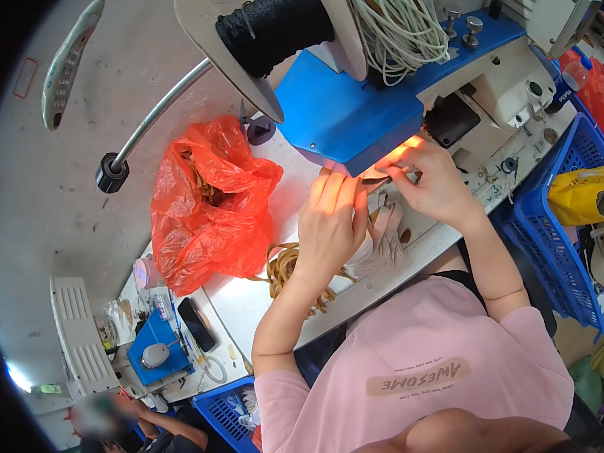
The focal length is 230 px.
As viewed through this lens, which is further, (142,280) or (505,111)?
(142,280)

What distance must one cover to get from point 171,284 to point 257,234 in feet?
0.874

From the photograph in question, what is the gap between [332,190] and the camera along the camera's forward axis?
25.1cm

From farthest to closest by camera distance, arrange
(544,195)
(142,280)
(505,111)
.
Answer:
(142,280)
(544,195)
(505,111)

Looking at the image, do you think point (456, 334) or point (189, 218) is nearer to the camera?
point (456, 334)

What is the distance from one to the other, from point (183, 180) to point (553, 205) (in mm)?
846

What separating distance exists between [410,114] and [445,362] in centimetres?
26.5

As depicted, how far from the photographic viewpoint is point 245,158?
17.49 inches

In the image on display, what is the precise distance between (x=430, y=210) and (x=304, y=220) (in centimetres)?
13.8

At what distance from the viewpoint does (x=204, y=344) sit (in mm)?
562

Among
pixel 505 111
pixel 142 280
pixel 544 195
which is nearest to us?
pixel 505 111

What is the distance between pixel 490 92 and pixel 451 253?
15.29 inches

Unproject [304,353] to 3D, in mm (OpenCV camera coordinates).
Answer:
(-3, 443, 727)

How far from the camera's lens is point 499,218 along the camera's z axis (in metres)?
0.535

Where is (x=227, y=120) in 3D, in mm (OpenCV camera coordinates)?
(-177, -237, 472)

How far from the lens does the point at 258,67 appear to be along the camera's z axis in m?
0.092

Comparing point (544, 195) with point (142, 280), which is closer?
point (544, 195)

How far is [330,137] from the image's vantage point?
0.569 ft

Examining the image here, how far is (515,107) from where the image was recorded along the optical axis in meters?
0.178

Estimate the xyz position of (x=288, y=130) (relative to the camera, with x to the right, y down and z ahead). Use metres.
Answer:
(-0.014, -0.082, 0.188)

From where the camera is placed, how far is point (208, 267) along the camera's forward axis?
1.676 feet

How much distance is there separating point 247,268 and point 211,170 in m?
0.253

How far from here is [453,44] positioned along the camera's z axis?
0.136m
